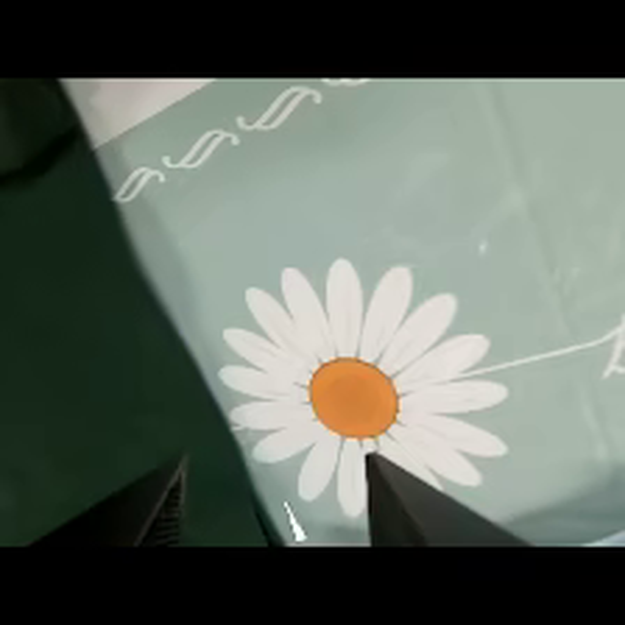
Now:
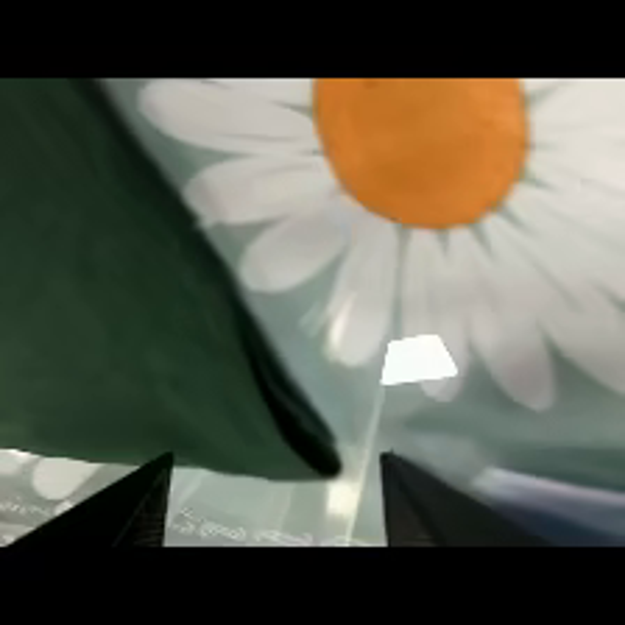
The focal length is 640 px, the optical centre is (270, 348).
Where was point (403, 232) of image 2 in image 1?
[343, 438]
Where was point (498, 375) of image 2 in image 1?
hidden
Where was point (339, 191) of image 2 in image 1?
[315, 419]
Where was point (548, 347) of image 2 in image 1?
hidden
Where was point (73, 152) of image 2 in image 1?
[170, 389]
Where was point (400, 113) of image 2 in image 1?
[347, 392]
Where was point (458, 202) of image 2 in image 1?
[369, 428]
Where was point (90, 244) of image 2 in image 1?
[163, 434]
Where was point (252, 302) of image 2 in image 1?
[256, 468]
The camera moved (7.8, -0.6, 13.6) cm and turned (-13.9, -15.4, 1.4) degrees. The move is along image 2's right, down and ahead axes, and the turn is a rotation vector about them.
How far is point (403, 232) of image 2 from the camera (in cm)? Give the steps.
Same point in image 1: (343, 438)
Lens distortion: small
Corrected for the turn = (343, 438) rotated by (13.9, 15.4, -1.4) degrees = (528, 278)
Shift in x = 528 - 403 = 125 px
Pixels from centre = 528 - 270 = 258 px
Depth = (focal length * move right - pixels from centre * move ahead) / shift = (640 * 7.8 - 258 * 13.6) / 125 = (4992 - 3508.8) / 125 = 1483.2 / 125 = 11.9 cm
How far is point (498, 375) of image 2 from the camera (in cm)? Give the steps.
Same point in image 1: hidden, so can't triangulate
Depth ~ 13.2 cm
